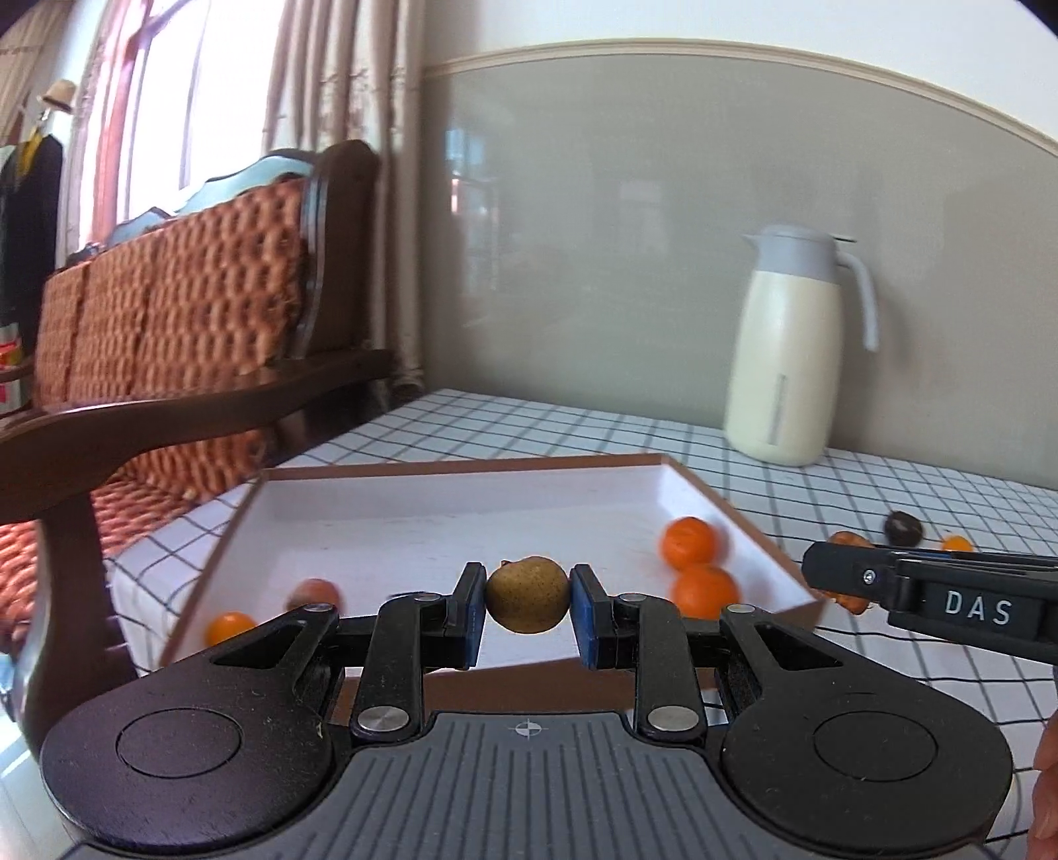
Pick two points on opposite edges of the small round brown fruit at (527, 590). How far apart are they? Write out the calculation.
True size ≈ 2.2 cm
Edges: (527, 558), (527, 633)
Apparent size = 633 - 558 = 75 px
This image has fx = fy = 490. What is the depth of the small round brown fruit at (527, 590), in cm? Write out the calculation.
Depth = focal length * true size / apparent size = 490 * 2.2 / 75 = 14.4 cm
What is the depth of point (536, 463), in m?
0.389
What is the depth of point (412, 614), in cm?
9.1
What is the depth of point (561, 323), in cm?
70.7
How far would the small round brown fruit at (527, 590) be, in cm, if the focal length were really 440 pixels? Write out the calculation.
Depth = focal length * true size / apparent size = 440 * 2.2 / 75 = 12.9 cm
